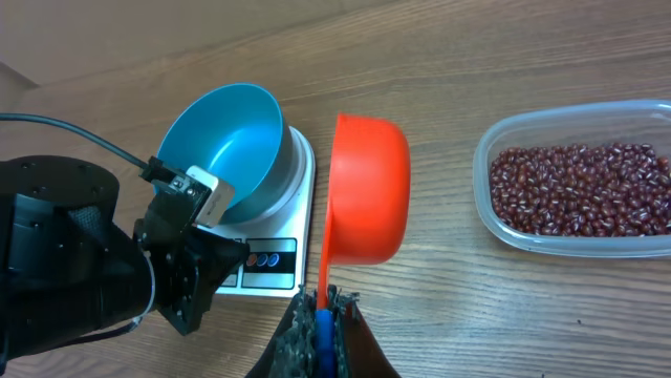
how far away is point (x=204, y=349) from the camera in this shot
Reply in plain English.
I'd say 0.385 meters.
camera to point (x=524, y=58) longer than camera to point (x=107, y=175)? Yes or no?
yes
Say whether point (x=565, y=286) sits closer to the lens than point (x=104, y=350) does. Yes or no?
yes
